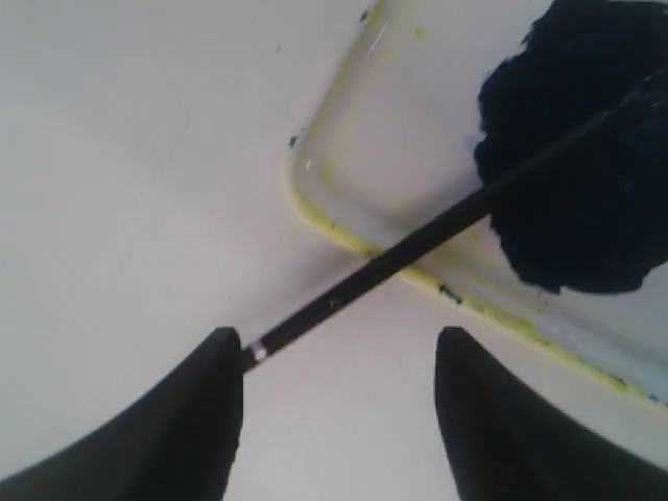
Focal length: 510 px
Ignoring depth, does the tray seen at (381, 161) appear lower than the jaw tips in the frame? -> no
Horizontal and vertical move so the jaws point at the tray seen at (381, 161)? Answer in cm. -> 2.2 right, 1.4 up
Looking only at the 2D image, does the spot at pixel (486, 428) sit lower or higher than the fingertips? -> lower
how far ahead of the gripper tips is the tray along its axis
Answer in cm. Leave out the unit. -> 14.5
